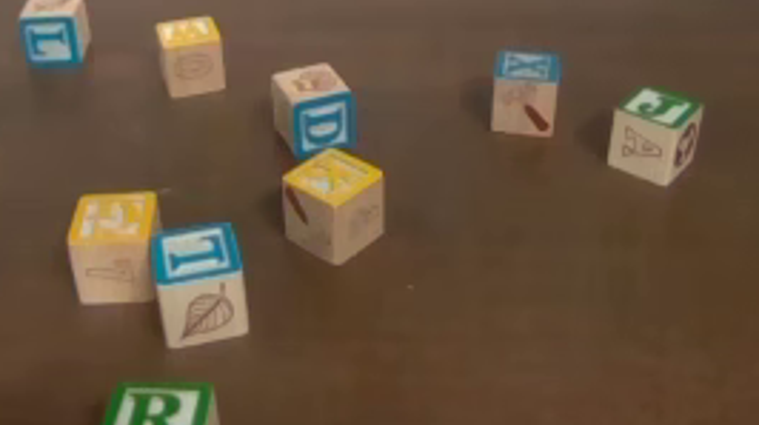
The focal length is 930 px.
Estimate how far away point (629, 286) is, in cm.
35.8
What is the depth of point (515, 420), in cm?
30.4
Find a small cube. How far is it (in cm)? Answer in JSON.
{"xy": [657, 115], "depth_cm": 41.3}
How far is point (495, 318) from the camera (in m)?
0.34
